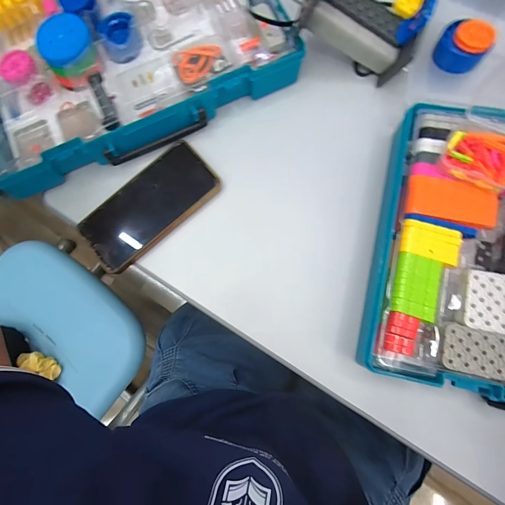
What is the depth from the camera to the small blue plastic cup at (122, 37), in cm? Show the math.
Opposite edges: (110, 13), (130, 61)
True size parallel to the image plane ≈ 6.2 cm
Size in pixels = sqrt((130 - 110)^2 + (61 - 13)^2) = 52 px
Focal length ≈ 290 px
Distance from the camera = focal length * true size / size in pixels = 290 * 6.2 / 52 = 34.6 cm
